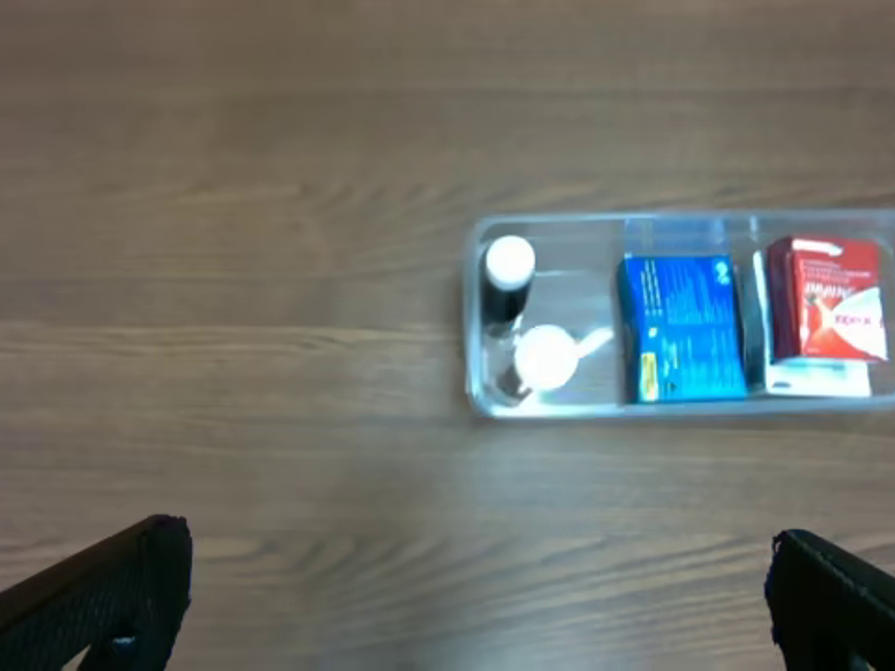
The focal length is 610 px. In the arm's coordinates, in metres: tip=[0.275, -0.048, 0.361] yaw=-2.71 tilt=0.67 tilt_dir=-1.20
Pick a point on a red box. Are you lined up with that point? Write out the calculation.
Red box: pixel (825, 291)
Where the gripper would land, going straight down: (452, 484)
Offset right in the picture ≈ 0.252 m
Offset up in the picture ≈ 0.134 m
Picture right, in the arm's axes = (cos(yaw), sin(yaw)) = (cos(-2.71), sin(-2.71)) = (-0.908, -0.418)
Picture up, in the arm's axes = (-sin(yaw), cos(yaw)) = (0.418, -0.908)
Move = offset right * picture right + offset up * picture up = 0.252 * (-0.908, -0.418) + 0.134 * (0.418, -0.908) = (-0.173, -0.227) m
Target = tip + move = (0.275, -0.048) + (-0.173, -0.227) = (0.102, -0.275) m
Length of the move = sqrt((-0.173)^2 + (-0.227)^2) = 0.285 m
Lined up (within 0.02 m)? 0.285 >= 0.02, so no
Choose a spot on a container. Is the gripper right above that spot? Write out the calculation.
Container: pixel (590, 392)
Where the gripper would land, going straight down: (452, 484)
Offset right in the picture ≈ 0.106 m
Offset up in the picture ≈ 0.071 m
Picture right, in the arm's axes = (cos(yaw), sin(yaw)) = (cos(-2.71), sin(-2.71)) = (-0.908, -0.418)
Picture up, in the arm's axes = (-sin(yaw), cos(yaw)) = (0.418, -0.908)
Move = offset right * picture right + offset up * picture up = 0.106 * (-0.908, -0.418) + 0.071 * (0.418, -0.908) = (-0.067, -0.109) m
Target = tip + move = (0.275, -0.048) + (-0.067, -0.109) = (0.208, -0.157) m
Length of the move = sqrt((-0.067)^2 + (-0.109)^2) = 0.128 m
Lined up (within 0.02 m)? 0.128 >= 0.02, so no
